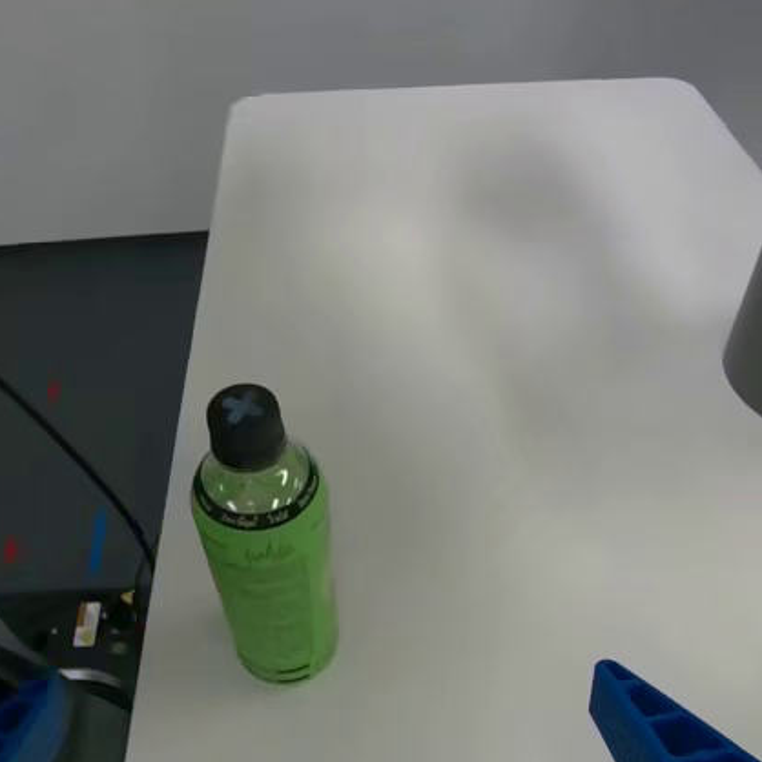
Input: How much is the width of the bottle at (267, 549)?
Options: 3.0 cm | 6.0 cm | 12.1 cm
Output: 6.0 cm
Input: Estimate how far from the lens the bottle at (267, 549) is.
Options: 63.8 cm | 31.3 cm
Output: 31.3 cm
